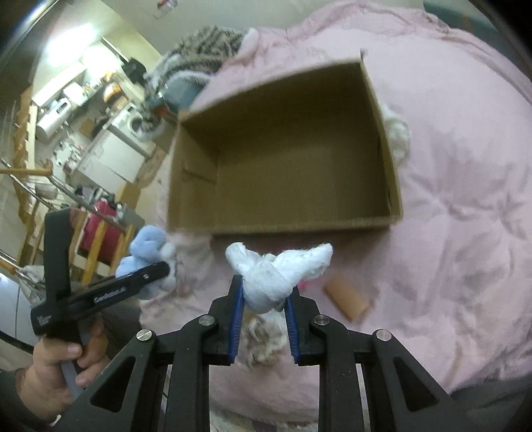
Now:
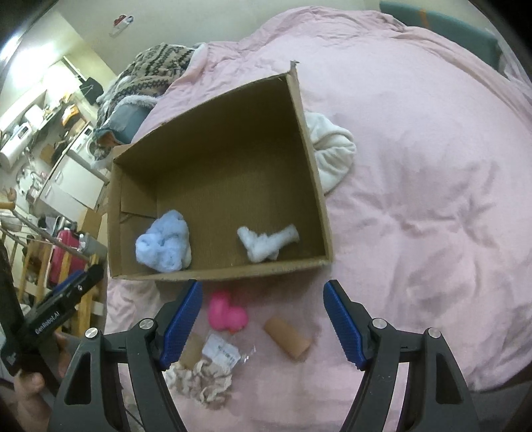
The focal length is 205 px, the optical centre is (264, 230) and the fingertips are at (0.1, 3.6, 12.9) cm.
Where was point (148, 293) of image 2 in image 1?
[200, 254]
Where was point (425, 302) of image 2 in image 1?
[468, 278]
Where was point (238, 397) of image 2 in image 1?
[287, 360]
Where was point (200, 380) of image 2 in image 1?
[250, 342]
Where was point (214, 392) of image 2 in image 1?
[269, 349]
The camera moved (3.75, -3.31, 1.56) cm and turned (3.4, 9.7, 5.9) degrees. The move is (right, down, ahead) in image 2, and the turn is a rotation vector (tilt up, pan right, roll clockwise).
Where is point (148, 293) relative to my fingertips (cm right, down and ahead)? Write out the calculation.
Same point in image 1: (200, 254)
Lens distortion: too large to triangulate
Depth by eye ≈ 28.9 cm
Right of the camera ≈ -19.3 cm
Down from the camera ≈ 10.4 cm
Offset = (right, down, depth) − fingertips = (-19.3, 10.4, 28.9) − (0.1, 3.6, 12.9) = (-19.4, 6.8, 16.0) cm
Between the fingers? no
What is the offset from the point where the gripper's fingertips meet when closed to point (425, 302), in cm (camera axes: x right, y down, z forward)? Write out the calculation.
Same point in image 1: (468, 278)
Lens distortion: too large to triangulate
Depth by eye ≈ 14.6 cm
Right of the camera ≈ 15.8 cm
Down from the camera ≈ 7.1 cm
Offset = (right, down, depth) − fingertips = (15.8, 7.1, 14.6) − (0.1, 3.6, 12.9) = (15.7, 3.5, 1.7) cm
Between the fingers? no
